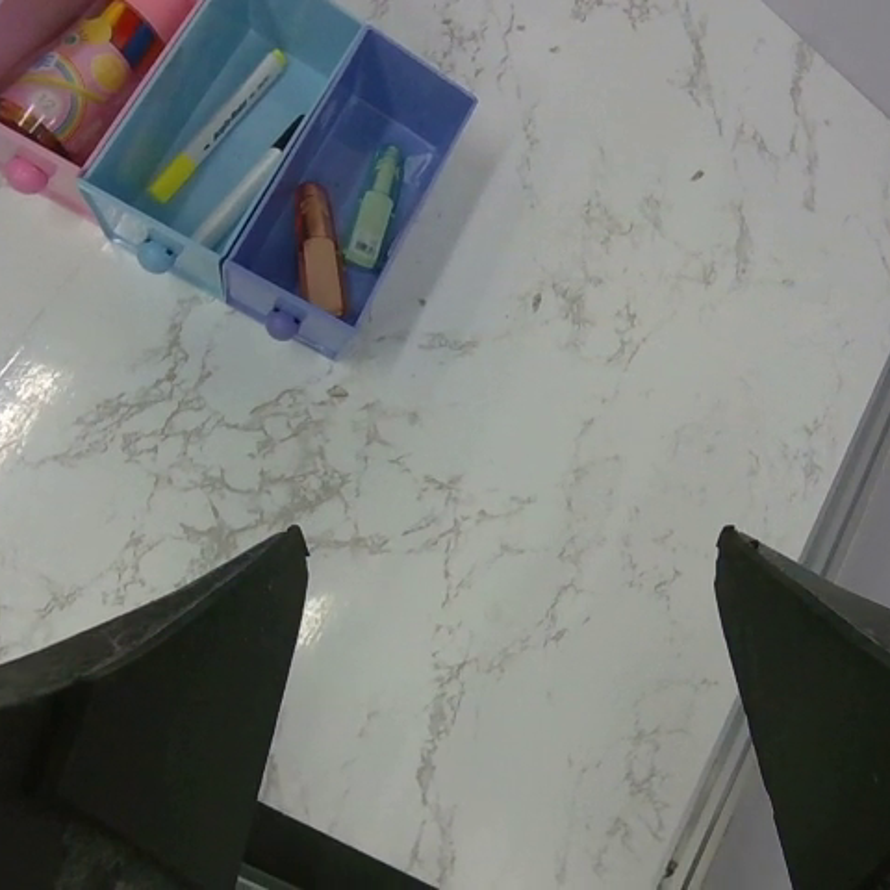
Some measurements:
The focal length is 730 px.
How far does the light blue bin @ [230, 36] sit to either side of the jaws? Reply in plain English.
For the fingers to line up with the light blue bin @ [230, 36], the hand should shift 169 mm to the left.
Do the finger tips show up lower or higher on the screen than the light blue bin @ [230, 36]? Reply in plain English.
In the 2D image, the finger tips appear lower than the light blue bin @ [230, 36].
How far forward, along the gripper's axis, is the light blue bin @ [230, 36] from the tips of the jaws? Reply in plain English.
Depth-wise, along the approach, the light blue bin @ [230, 36] lies in front of the fingers by 390 mm.
